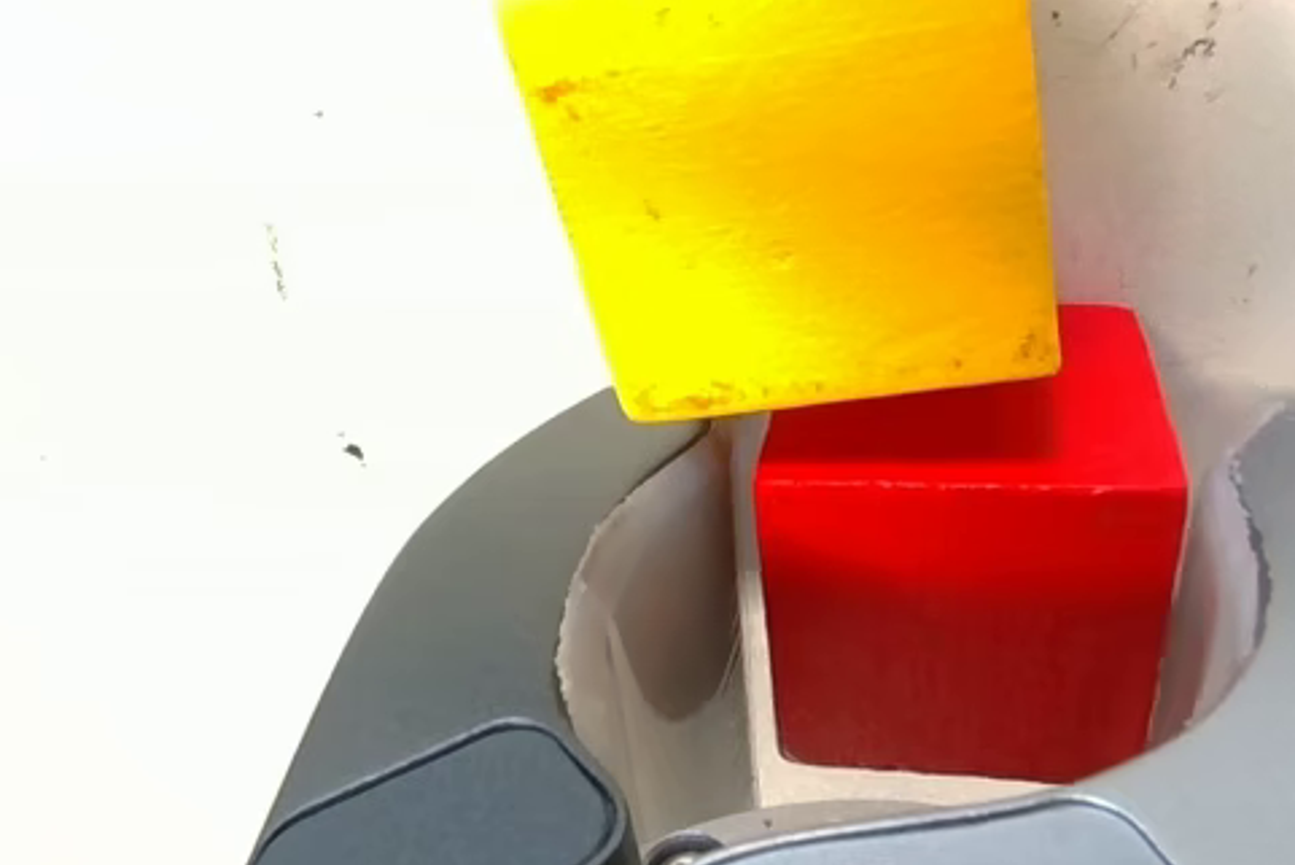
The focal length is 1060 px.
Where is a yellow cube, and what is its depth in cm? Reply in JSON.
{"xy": [779, 92], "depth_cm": 8.2}
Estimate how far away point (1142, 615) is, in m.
0.100
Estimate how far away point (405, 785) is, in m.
0.072
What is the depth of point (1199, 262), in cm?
12.3
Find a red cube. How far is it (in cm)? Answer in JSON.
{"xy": [973, 545], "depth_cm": 10.1}
